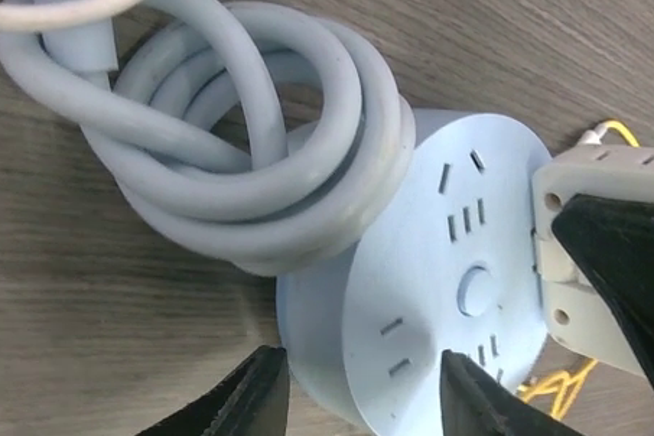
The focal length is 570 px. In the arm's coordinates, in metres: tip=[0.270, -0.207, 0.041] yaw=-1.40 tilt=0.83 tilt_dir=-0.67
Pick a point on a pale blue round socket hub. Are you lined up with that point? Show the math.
Pale blue round socket hub: at (439, 277)
Spot straight below the gripper: (362, 361)
Offset right in the picture ≈ 0.020 m
Offset up in the picture ≈ 0.021 m
Picture right, in the arm's axes = (cos(yaw), sin(yaw)) = (cos(-1.40), sin(-1.40)) = (0.170, -0.985)
Picture up, in the arm's axes = (-sin(yaw), cos(yaw)) = (0.985, 0.170)
Move = offset right * picture right + offset up * picture up = 0.020 * (0.170, -0.985) + 0.021 * (0.985, 0.170) = (0.024, -0.016) m
Target = tip + move = (0.270, -0.207) + (0.024, -0.016) = (0.294, -0.223) m
Length of the move = sqrt(0.024^2 + (-0.016)^2) = 0.029 m
Lined up (within 0.02 m)? 0.029 >= 0.02, so no
